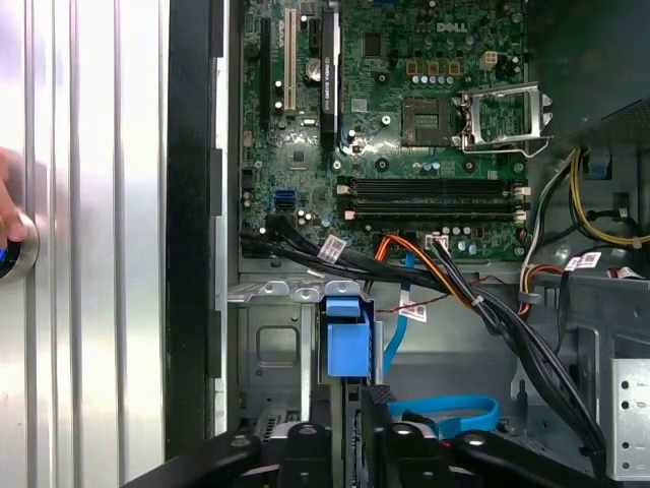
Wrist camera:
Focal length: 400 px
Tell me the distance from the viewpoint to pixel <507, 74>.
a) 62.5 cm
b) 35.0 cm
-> b
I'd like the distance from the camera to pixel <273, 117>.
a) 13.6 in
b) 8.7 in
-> a
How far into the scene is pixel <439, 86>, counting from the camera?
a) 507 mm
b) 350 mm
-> b
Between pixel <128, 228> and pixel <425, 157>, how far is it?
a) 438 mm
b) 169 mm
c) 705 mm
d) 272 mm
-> d
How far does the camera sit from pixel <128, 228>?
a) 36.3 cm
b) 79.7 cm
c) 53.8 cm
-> a
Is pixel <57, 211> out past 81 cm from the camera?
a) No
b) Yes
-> a
